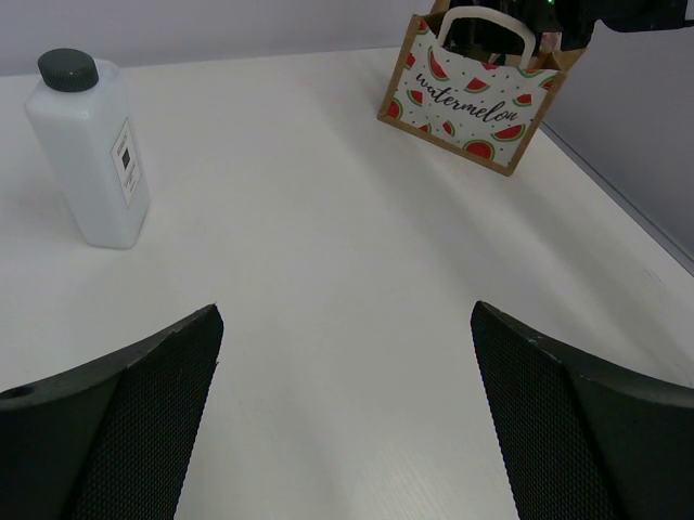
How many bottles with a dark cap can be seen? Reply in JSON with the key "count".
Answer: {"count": 1}
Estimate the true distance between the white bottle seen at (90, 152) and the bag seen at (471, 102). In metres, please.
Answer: 0.438
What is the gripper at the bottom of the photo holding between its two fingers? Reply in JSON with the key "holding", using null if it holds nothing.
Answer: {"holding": null}
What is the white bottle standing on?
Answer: A white tabletop
